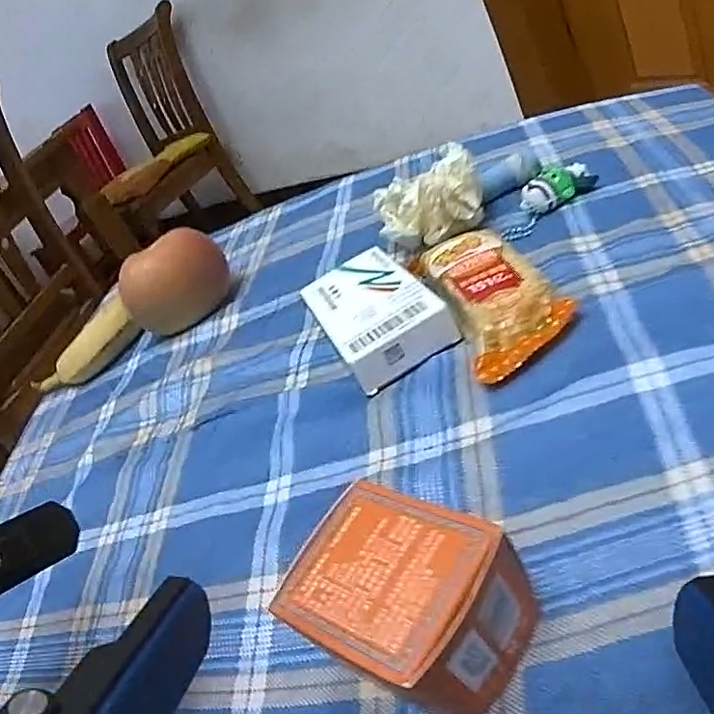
If I flick the orange snack wrapper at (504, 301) sideways toward whichever left-or-right border of the image is closest, does it go right or left? right
Want the orange snack wrapper closer to the image centre? Push it from which side, left or right? right
